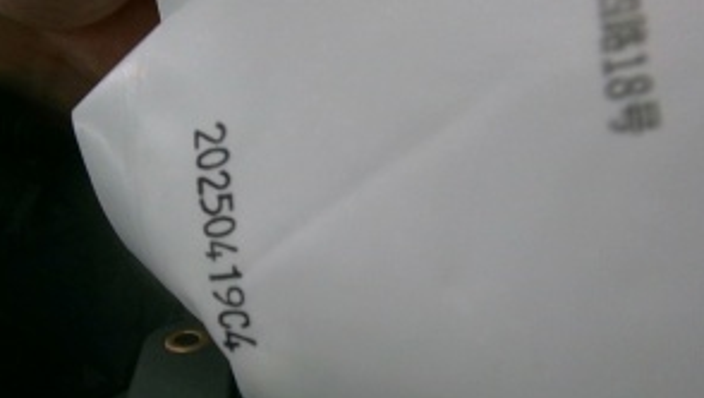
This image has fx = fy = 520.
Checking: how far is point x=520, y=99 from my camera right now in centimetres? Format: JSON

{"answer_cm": 6.3}

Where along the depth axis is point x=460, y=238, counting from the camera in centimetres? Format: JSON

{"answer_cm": 6.2}

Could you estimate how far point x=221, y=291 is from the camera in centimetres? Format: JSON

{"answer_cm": 7.3}

